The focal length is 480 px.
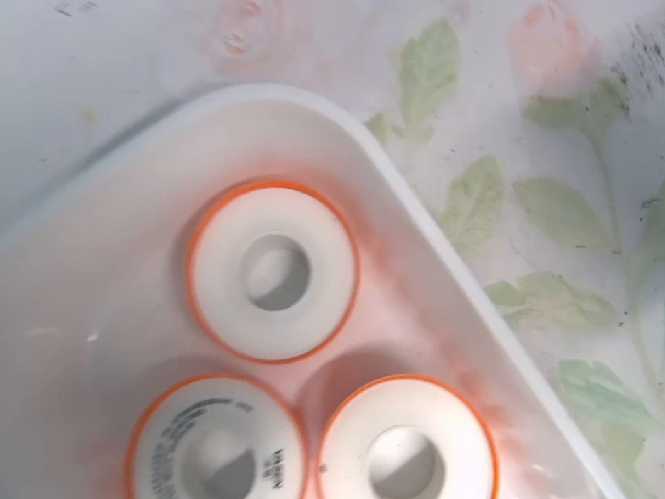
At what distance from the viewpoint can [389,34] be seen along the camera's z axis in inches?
9.77

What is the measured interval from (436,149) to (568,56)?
0.264ft

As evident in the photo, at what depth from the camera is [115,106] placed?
243mm

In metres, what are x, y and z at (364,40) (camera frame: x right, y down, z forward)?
(0.016, -0.094, 0.248)

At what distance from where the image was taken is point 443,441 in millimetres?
178

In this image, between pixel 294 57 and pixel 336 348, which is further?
pixel 294 57

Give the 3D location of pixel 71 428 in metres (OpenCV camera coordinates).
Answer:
(-0.113, 0.073, 0.202)

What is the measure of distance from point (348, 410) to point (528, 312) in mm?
97

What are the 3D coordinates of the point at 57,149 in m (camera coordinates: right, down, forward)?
(-0.132, -0.043, 0.238)

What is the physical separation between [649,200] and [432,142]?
0.350 ft

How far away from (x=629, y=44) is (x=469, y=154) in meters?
0.097

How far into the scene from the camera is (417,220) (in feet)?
0.613

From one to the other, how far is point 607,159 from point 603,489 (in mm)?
148

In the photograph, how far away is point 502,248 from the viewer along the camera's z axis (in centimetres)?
22.4

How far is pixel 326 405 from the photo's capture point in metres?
0.205

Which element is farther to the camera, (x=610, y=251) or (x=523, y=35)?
(x=523, y=35)

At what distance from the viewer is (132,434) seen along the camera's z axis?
202 mm

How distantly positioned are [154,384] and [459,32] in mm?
215

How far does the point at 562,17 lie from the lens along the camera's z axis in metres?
0.248

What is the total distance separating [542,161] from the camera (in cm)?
23.2

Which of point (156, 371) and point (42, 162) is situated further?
point (42, 162)
